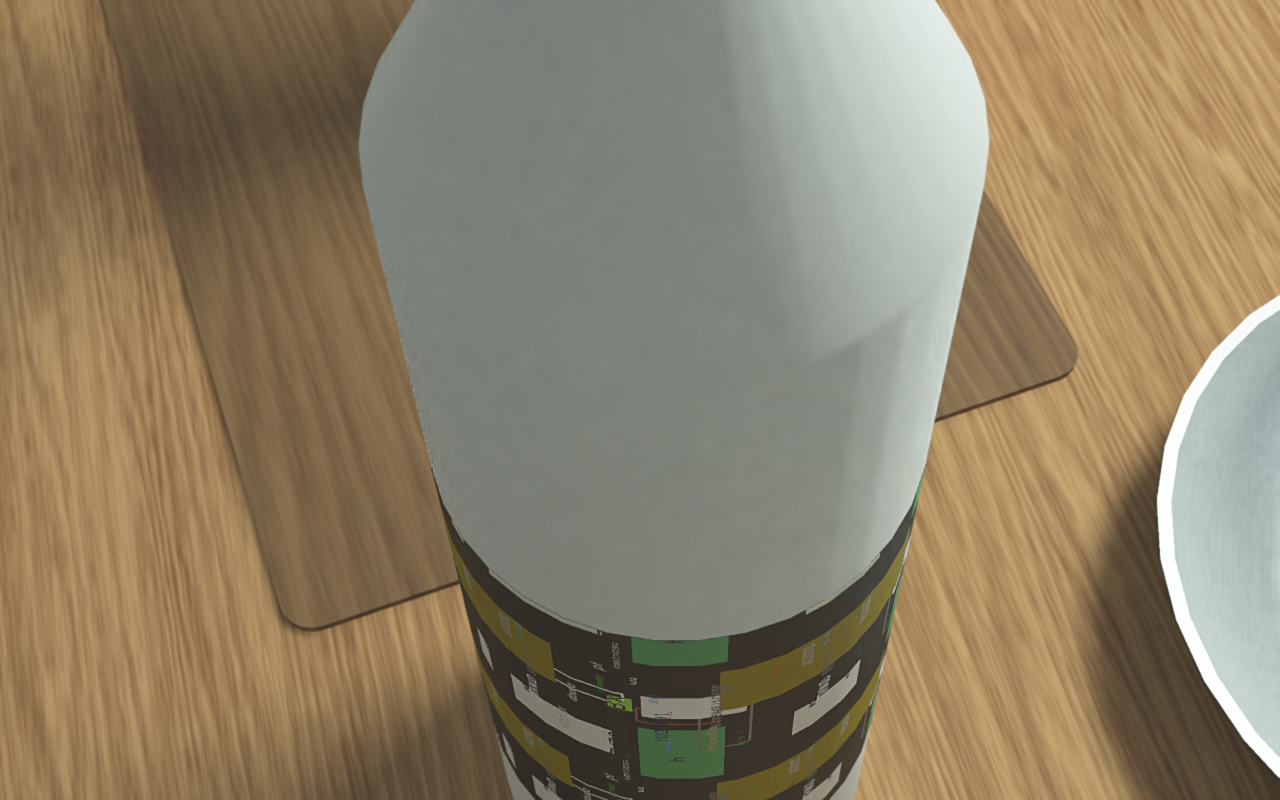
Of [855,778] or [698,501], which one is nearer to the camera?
[698,501]

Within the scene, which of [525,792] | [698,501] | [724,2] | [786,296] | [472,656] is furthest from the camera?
[472,656]

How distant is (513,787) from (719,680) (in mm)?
129

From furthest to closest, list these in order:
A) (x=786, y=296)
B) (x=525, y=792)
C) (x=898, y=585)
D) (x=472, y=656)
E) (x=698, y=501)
(x=472, y=656)
(x=525, y=792)
(x=898, y=585)
(x=698, y=501)
(x=786, y=296)

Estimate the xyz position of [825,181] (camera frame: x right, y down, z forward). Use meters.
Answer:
(0.023, -0.027, 0.227)

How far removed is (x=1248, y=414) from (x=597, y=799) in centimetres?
20.9

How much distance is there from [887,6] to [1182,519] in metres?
0.257

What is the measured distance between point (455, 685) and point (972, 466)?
14.9 cm

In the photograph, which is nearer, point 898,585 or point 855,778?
point 898,585

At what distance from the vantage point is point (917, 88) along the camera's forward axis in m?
0.236

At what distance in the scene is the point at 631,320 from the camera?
0.760 ft

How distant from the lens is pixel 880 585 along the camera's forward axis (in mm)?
324

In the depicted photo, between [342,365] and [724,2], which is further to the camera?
[342,365]

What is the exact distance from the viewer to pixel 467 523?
11.96 inches

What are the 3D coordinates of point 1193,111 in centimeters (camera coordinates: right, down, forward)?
(16.7, -8.7, 55.8)

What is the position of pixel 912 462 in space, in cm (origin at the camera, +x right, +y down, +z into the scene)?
(4.3, 1.0, 29.5)

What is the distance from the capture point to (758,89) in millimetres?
218

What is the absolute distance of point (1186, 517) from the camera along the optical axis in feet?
1.489

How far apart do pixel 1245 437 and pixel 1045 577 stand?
2.46 inches

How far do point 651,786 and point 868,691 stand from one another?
49mm

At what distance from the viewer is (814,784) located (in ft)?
1.266

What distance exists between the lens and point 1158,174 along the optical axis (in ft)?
1.791

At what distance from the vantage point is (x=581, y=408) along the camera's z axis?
244mm
